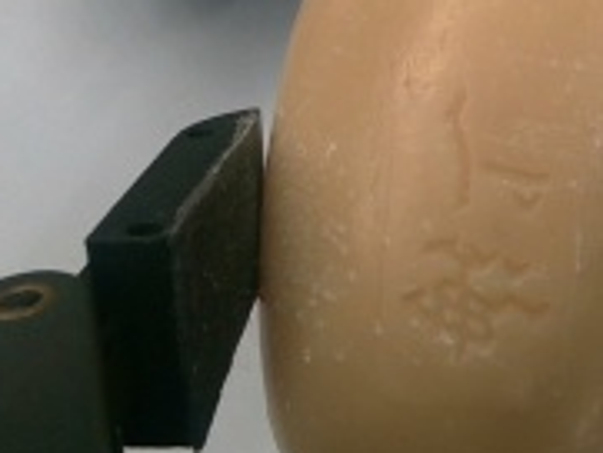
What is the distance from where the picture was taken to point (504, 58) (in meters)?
0.078

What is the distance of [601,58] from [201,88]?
15.7 cm

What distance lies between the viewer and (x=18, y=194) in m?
0.228

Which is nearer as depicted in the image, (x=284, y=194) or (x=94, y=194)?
(x=284, y=194)

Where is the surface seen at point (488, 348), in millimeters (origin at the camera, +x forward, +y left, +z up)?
(78, -21, -13)

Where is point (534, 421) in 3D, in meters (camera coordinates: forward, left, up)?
(0.078, -0.026, -0.022)

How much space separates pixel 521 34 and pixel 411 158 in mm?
19

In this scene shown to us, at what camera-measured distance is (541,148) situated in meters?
0.077

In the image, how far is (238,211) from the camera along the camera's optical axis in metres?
0.092

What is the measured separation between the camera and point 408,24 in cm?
8.1

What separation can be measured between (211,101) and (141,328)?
0.489ft

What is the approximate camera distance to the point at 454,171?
0.255 feet

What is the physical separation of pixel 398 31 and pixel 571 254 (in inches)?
1.27

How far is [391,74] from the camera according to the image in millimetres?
81

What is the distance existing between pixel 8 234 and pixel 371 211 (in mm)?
172

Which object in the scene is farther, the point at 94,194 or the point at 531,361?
the point at 94,194

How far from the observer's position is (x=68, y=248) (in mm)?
222

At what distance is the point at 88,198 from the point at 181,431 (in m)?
0.153

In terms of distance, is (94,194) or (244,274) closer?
(244,274)

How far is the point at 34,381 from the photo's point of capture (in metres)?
0.065

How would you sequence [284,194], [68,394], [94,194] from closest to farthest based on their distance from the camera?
[68,394] < [284,194] < [94,194]

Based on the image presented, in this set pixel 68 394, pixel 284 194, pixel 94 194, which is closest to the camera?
pixel 68 394

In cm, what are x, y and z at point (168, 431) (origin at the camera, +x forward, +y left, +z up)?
(8.1, 1.4, -2.2)
